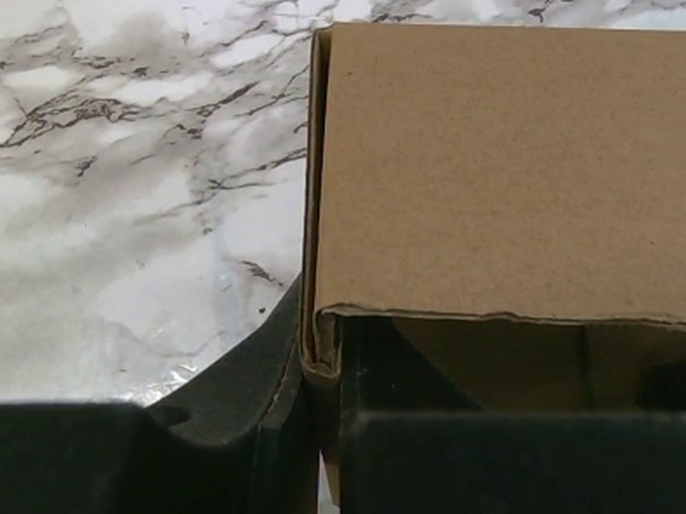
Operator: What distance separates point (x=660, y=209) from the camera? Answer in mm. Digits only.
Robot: 88
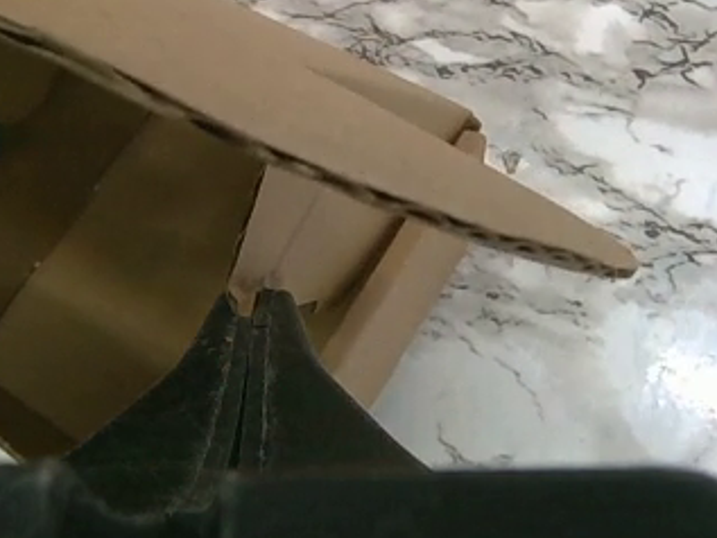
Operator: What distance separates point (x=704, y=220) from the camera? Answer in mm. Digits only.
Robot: 239
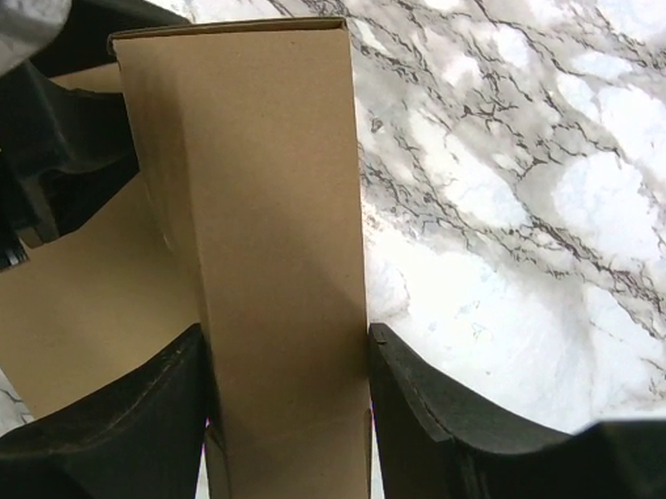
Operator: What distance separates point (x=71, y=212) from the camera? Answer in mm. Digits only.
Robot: 176
